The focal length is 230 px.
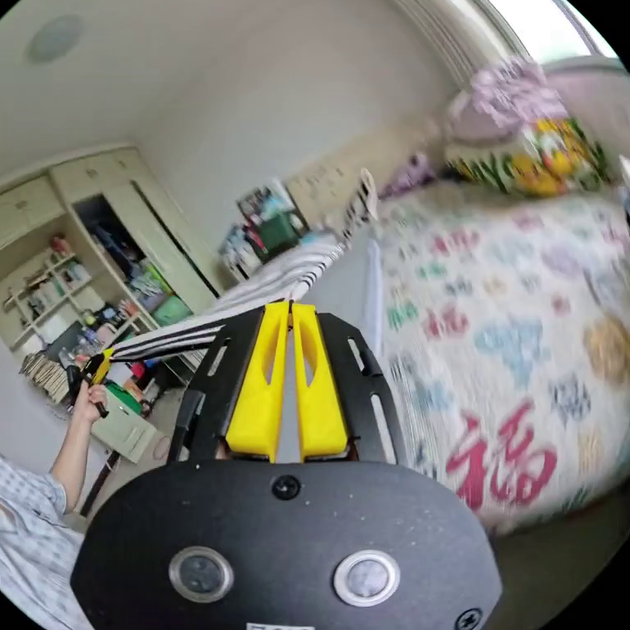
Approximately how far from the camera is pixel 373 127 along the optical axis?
162.7cm

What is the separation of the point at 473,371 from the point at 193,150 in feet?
9.907

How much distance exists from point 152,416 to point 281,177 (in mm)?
2803

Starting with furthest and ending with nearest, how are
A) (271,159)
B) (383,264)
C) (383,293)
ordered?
(271,159)
(383,264)
(383,293)

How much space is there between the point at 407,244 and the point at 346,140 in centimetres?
151.3

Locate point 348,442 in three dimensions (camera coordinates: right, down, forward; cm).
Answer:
(1.1, 3.8, 6.3)

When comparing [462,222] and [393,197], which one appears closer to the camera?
[462,222]

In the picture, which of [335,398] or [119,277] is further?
[119,277]

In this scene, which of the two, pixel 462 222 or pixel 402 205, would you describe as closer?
pixel 462 222

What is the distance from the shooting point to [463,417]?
1.055 ft

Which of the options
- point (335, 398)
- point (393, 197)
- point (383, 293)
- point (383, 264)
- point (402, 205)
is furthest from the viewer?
point (393, 197)

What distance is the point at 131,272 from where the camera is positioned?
1.856 metres

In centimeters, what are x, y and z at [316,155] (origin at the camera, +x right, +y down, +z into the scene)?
(4.2, -149.6, 188.5)

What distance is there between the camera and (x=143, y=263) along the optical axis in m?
1.983

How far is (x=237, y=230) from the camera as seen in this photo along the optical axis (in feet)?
7.140

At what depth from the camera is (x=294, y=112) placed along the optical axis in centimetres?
166.0

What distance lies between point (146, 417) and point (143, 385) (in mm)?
356

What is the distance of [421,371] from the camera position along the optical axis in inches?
17.20

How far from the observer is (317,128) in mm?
1731

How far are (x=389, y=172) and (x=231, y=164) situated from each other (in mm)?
1604

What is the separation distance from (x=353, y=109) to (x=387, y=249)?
1.621m

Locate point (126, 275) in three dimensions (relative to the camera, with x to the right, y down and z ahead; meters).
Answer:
(-1.868, -0.395, 1.797)

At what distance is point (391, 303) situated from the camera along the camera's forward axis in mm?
668
